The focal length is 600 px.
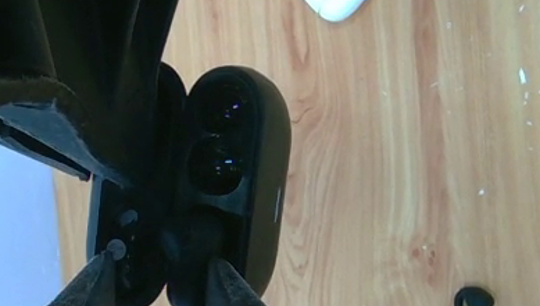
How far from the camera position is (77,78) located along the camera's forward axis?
9.9 cm

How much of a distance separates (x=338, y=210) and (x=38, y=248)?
373mm

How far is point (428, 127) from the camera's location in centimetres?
40.9

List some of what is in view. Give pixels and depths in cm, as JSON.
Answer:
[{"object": "black hinged charging case", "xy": [238, 155], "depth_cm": 14.5}]

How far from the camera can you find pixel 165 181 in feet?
0.48

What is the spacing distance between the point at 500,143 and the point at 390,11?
4.38 inches

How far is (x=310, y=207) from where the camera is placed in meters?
0.46

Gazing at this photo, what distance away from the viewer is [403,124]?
41.9 cm

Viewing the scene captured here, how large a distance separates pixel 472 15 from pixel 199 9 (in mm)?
227

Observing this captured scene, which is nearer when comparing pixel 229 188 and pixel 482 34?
pixel 229 188

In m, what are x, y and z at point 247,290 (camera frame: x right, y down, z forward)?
(-0.005, 0.027, 0.116)

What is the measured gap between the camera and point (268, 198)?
14.8 centimetres

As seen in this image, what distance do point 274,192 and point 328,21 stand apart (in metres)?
0.32

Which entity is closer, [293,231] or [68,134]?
[68,134]

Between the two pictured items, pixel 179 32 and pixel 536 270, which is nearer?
pixel 536 270

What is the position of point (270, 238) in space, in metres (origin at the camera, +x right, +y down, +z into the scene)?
(-0.001, 0.021, 0.151)

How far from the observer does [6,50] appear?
2.57 inches

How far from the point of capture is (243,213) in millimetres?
143
